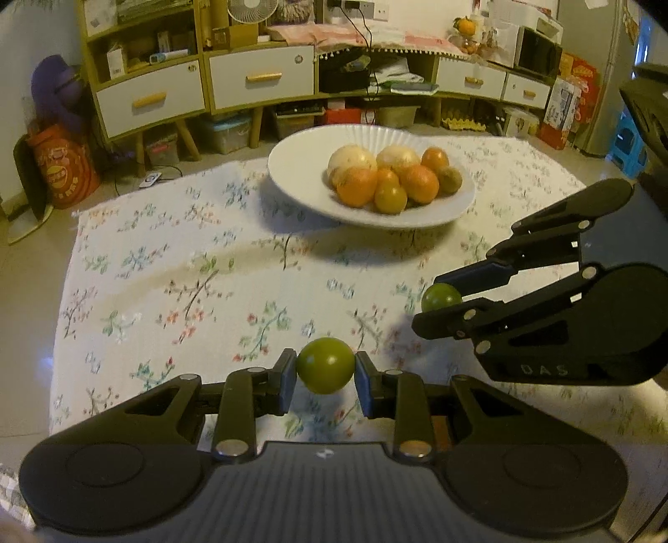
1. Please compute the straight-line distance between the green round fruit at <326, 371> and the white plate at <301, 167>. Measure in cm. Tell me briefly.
Roughly 23.7cm.
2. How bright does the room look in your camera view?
The room is fairly well lit, with some soft shadows on the table.
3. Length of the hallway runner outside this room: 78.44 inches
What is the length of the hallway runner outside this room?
The hallway runner is 78.44 inches long.
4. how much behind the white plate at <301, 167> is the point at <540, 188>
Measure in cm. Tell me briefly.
About 5.8cm.
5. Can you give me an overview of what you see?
Two dark grippers reach over a table with a patterned cloth, and each holds a small green round item. Further back on the table is a pale plate of round produce in orange, green and cream tones. Behind it are low wooden cabinets with white drawers and assorted household items around them.
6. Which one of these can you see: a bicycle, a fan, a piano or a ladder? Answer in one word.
Fan
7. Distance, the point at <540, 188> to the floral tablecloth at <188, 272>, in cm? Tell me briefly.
Looks like 47.4cm.
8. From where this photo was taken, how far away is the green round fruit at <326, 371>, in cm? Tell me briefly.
Approximately 14.1cm.
